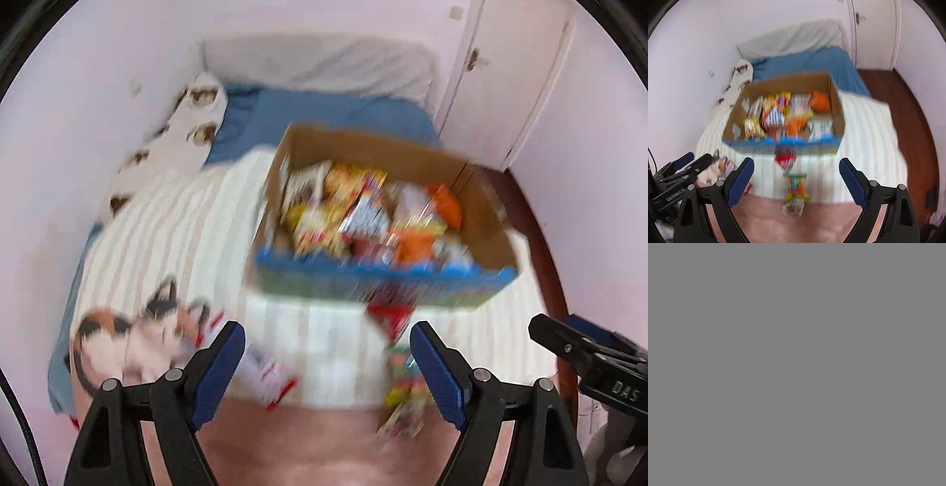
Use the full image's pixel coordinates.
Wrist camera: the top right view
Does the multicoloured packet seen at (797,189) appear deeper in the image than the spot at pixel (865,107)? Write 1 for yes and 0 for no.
0
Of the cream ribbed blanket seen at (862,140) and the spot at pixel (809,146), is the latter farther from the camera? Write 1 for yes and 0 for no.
0
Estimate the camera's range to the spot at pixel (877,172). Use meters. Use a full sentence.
In this image, the depth of the spot at pixel (877,172) is roughly 0.284 m.
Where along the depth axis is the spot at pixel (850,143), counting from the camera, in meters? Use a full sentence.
The spot at pixel (850,143) appears at a camera distance of 0.357 m.
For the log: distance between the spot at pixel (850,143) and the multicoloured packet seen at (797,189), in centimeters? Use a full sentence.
The estimated distance from the multicoloured packet seen at (797,189) to the spot at pixel (850,143) is 23.1 cm.
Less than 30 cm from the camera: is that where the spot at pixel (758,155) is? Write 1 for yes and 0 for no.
0
